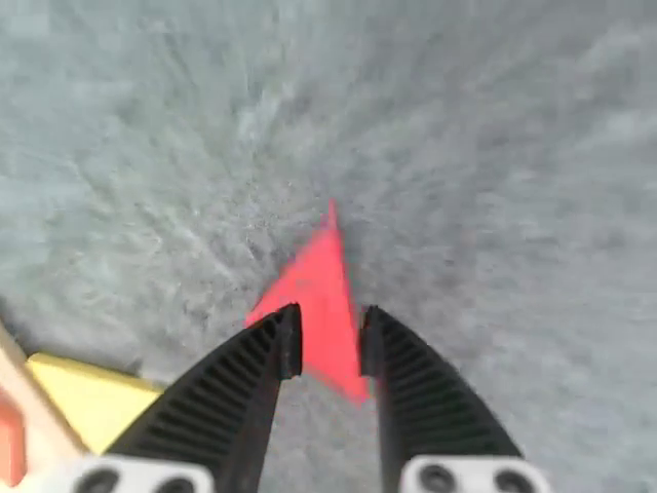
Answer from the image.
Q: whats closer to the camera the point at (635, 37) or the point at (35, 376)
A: point at (635, 37)
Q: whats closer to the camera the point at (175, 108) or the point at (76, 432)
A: point at (175, 108)
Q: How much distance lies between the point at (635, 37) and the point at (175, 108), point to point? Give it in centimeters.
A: 18.5
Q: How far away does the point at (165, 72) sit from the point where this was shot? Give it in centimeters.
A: 18.4
